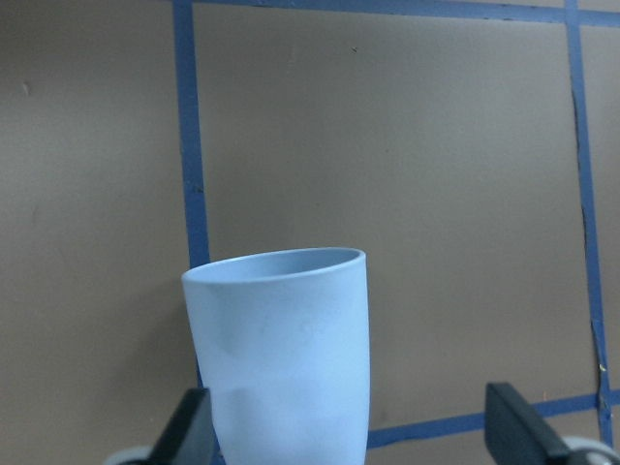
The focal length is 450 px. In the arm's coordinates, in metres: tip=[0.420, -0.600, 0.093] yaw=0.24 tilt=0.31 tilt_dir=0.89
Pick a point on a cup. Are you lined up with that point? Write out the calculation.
Cup: pixel (278, 319)
Where the gripper would land: (330, 383)
Offset right in the image ≈ -0.021 m
Offset up in the image ≈ 0.027 m
Image right, in the arm's axes = (cos(yaw), sin(yaw)) = (cos(0.24), sin(0.24)) = (0.971, 0.238)
Image up, in the arm's axes = (-sin(yaw), cos(yaw)) = (-0.238, 0.971)
Move = offset right · image right + offset up · image up = -0.021 · (0.971, 0.238) + 0.027 · (-0.238, 0.971) = (-0.027, 0.021) m
Goal = tip + move = (0.420, -0.600) + (-0.027, 0.021) = (0.393, -0.579) m
Distance to move = √((-0.027)² + 0.021²) = 0.034 m
Lined up (within 0.02 m)? 0.034 ≥ 0.02, so no
